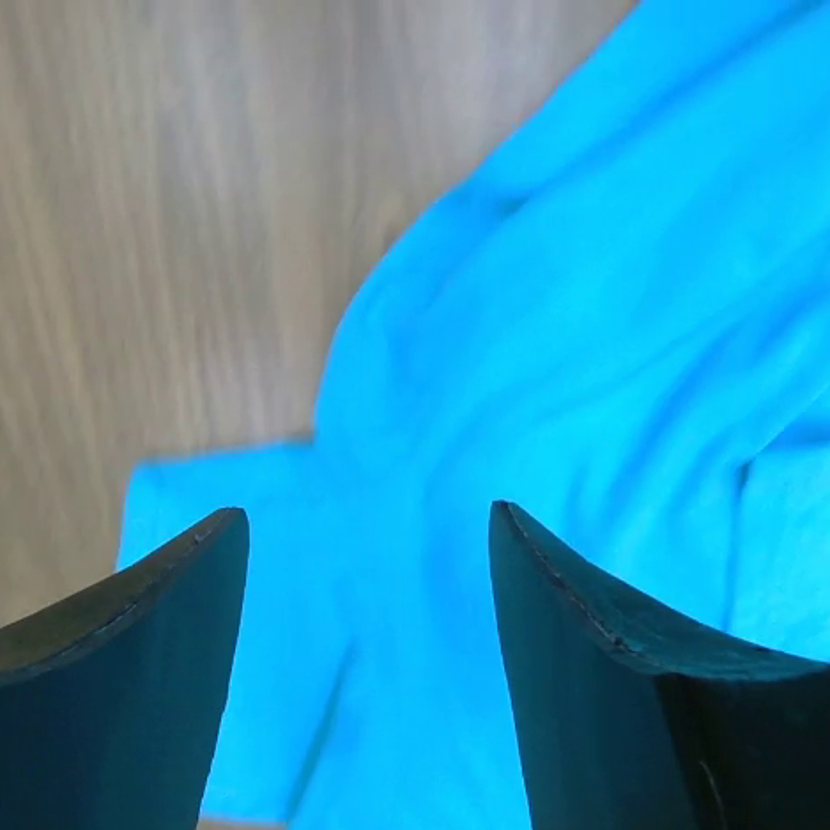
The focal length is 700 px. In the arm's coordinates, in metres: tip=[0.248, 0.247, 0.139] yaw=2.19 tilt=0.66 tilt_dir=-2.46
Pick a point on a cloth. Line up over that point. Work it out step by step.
Cloth: at (664, 331)
Going straight down, the gripper lands at: (393, 418)
Gap right in the picture ≈ 0.094 m
Gap up in the picture ≈ 0.031 m
Picture right, in the arm's axes = (cos(yaw), sin(yaw)) = (cos(2.19), sin(2.19)) = (-0.580, 0.814)
Picture up, in the arm's axes = (-sin(yaw), cos(yaw)) = (-0.814, -0.580)
Move = gap right * picture right + gap up * picture up = 0.094 * (-0.580, 0.814) + 0.031 * (-0.814, -0.580) = (-0.080, 0.059) m
Target = tip + move = (0.248, 0.247) + (-0.080, 0.059) = (0.168, 0.306) m
Distance to move = sqrt((-0.080)^2 + 0.059^2) = 0.099 m
Lined up before the move (within 0.02 m)? 0.099 >= 0.02, so no
